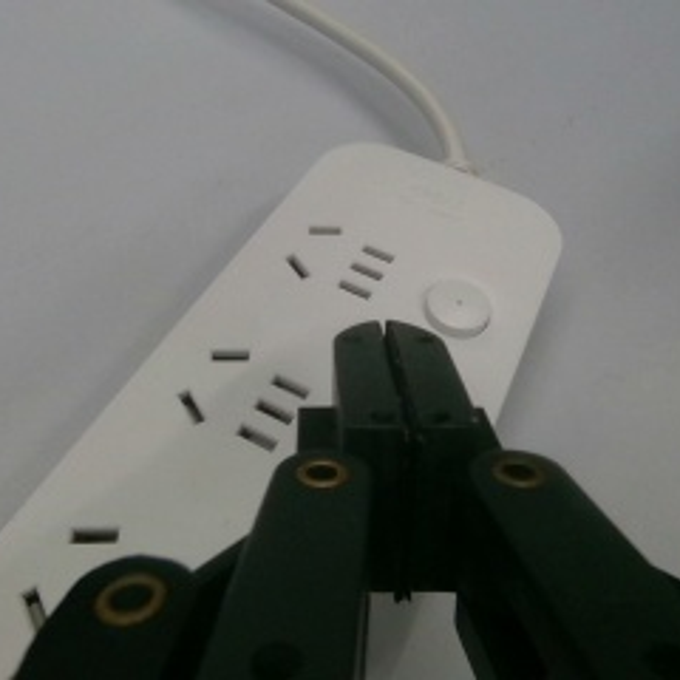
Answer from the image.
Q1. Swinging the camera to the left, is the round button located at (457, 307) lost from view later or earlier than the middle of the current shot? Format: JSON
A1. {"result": "earlier"}

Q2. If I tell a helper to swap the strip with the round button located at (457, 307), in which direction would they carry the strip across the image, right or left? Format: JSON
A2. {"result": "right"}

